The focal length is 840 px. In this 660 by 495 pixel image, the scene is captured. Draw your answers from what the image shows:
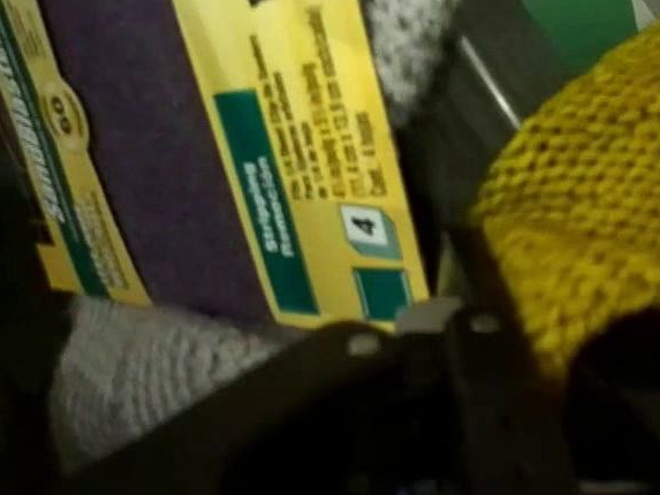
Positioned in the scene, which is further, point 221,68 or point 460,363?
point 221,68

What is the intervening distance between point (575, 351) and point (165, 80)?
0.429 ft

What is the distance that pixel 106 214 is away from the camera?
25.2 cm

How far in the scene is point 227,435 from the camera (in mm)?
101

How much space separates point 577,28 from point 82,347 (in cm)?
22.7

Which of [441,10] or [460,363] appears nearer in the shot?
[460,363]

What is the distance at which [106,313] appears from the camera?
278 mm

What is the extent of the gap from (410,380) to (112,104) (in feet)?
0.46

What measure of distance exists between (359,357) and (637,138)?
6.3 cm

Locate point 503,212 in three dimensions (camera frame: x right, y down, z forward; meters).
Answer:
(0.030, -0.006, 0.147)

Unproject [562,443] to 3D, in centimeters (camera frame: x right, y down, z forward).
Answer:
(2.6, 2.2, 9.4)

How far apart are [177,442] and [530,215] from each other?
0.07 meters

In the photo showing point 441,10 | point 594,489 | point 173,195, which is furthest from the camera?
point 173,195

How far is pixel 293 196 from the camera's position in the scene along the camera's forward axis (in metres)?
0.20

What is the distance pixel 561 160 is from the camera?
0.471 ft

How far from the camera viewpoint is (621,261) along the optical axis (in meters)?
0.13

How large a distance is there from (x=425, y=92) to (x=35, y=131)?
0.477 ft

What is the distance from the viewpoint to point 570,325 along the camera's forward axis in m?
0.12

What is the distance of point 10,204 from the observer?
33.5 cm

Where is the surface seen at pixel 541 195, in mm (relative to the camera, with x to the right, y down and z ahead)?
(36, -9, 143)

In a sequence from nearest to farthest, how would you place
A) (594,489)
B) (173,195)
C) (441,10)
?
(594,489) < (441,10) < (173,195)

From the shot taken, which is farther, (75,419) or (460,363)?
(75,419)

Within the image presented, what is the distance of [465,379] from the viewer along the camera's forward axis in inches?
4.20
